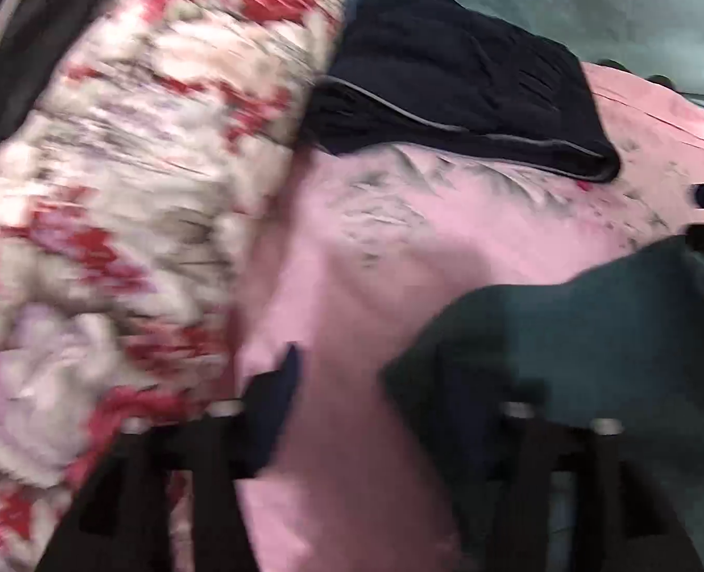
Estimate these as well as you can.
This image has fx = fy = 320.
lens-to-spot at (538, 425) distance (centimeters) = 7.0
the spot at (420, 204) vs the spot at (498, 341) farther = spot at (420, 204)
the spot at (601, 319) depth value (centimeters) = 13.5
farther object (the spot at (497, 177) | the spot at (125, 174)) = spot at (497, 177)
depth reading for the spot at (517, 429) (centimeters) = 7.1
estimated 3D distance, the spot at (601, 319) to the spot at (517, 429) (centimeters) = 11.3
